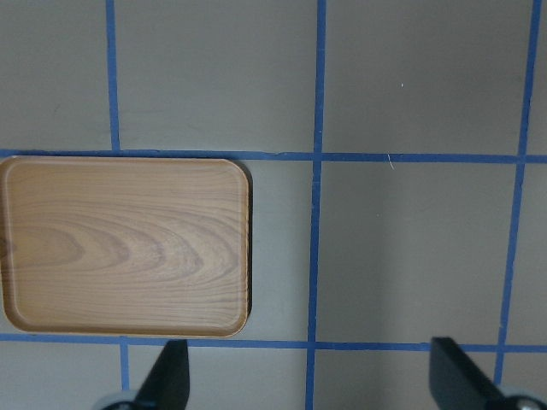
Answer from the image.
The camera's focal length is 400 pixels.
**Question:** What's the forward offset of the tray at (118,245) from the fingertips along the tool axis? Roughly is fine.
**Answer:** 33 cm

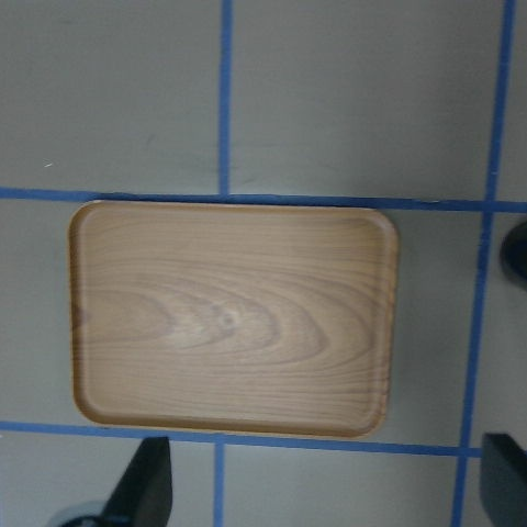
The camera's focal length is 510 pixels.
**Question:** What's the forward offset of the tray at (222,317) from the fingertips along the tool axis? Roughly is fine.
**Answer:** 33 cm

